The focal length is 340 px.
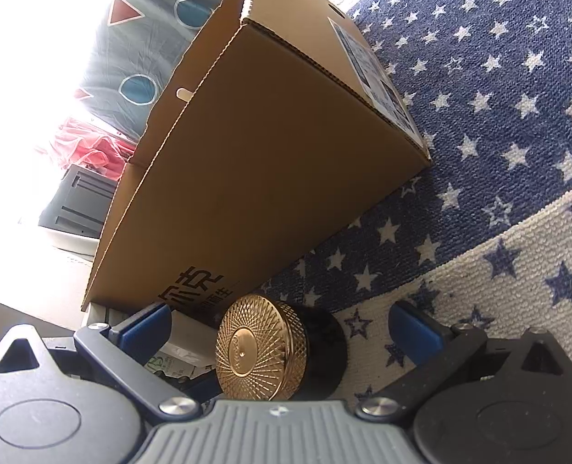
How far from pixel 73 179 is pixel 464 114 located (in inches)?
69.92

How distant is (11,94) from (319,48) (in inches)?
119.99

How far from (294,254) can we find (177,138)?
5.01 inches

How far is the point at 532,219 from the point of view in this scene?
0.121 m

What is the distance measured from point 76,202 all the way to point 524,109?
5.601 feet

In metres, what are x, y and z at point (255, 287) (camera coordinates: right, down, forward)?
(-0.026, 0.047, 0.289)

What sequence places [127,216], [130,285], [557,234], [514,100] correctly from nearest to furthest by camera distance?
[557,234] < [514,100] < [127,216] < [130,285]

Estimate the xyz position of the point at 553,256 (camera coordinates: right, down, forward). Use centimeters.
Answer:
(10.8, 1.0, 10.8)

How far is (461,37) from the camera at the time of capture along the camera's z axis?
187 millimetres

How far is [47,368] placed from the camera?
5.9 cm

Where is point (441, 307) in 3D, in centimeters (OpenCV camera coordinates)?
(7.2, 3.5, 14.7)

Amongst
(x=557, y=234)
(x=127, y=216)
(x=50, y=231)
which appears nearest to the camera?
(x=557, y=234)

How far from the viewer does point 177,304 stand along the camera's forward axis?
0.309 m

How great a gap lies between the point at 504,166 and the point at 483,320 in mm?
75

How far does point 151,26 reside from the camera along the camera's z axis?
5.378ft

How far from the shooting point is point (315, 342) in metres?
0.157

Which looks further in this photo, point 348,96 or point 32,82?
point 32,82

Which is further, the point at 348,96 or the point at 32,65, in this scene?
the point at 32,65

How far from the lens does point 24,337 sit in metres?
0.071

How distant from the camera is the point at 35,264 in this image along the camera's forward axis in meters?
1.071

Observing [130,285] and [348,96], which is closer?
[348,96]

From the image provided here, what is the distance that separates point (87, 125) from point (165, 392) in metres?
2.649

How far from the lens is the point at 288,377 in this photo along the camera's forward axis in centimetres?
14.4
